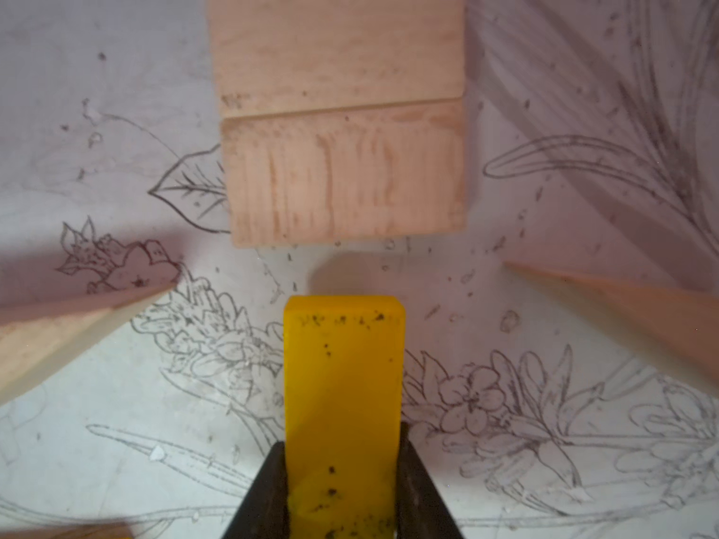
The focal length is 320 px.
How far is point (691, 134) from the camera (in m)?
0.089
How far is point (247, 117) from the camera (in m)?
0.077
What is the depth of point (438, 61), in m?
0.074
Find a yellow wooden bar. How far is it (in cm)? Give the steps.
Pixel: (343, 332)
Opposite edges: (286, 432), (399, 432)
Size in pixels = 399 - 286 = 113 px
True size ≈ 2.9 cm
Distance from the camera = focal length × true size / size in pixels = 320 × 2.9 / 113 = 8.2 cm
